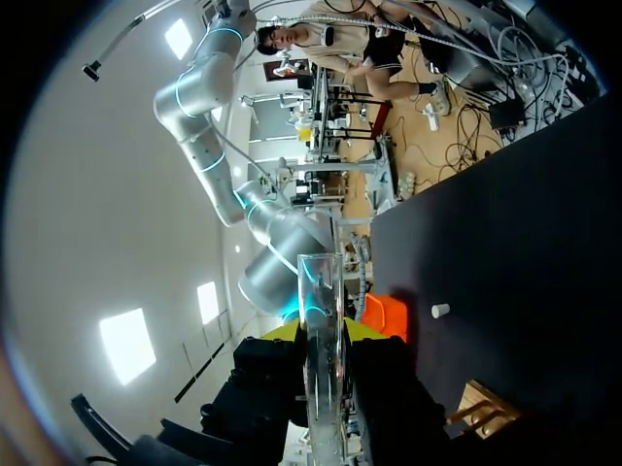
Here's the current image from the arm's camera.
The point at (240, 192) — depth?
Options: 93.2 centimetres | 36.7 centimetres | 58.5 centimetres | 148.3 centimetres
58.5 centimetres
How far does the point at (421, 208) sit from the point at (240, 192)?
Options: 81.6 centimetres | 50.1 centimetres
50.1 centimetres
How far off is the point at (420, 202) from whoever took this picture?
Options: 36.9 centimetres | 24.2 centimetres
36.9 centimetres
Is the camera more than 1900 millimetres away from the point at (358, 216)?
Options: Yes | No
Yes
